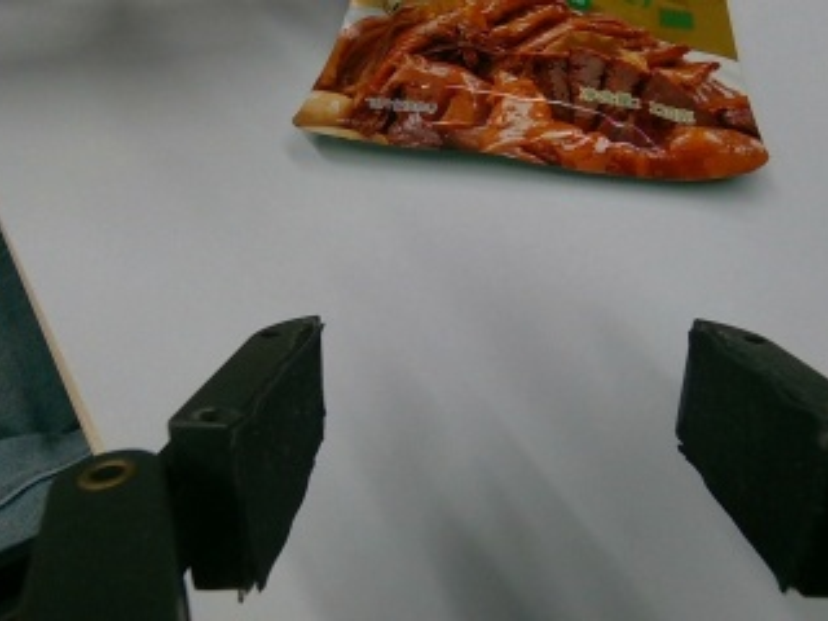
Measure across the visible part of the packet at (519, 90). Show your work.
Actual size ≈ 16.1 cm
Edge pixels: (314, 90), (741, 90)
Size in the image = 741 - 314 = 427 px
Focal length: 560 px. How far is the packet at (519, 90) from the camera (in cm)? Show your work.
Depth = focal length · actual size / size in the image = 560 · 16.1 / 427 = 21.1 cm
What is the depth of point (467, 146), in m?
0.196
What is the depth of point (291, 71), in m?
0.237
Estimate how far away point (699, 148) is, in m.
0.191
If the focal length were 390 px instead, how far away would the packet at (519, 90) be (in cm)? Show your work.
Depth = focal length · actual size / size in the image = 390 · 16.1 / 427 = 14.7 cm
